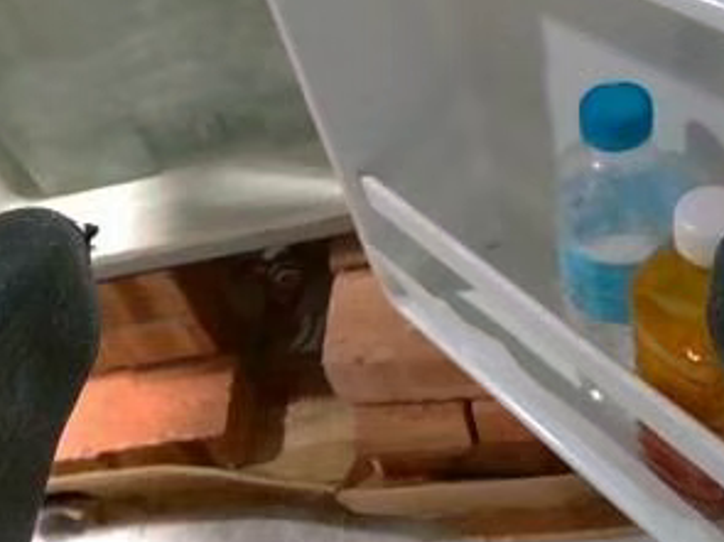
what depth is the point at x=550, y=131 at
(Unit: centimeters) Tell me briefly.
In this image, the depth of the point at x=550, y=131 is roughly 52.9 centimeters.

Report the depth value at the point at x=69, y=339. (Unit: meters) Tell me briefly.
The distance between the lens and the point at x=69, y=339 is 0.095 meters.

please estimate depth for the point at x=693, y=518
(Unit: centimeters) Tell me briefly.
The estimated depth of the point at x=693, y=518 from the camera is 48.8 centimeters.

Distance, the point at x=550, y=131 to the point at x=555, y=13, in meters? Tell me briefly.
distance from the point at x=550, y=131 to the point at x=555, y=13 is roughly 0.082 meters

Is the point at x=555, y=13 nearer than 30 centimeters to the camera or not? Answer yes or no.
no

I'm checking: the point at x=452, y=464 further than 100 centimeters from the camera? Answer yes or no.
no

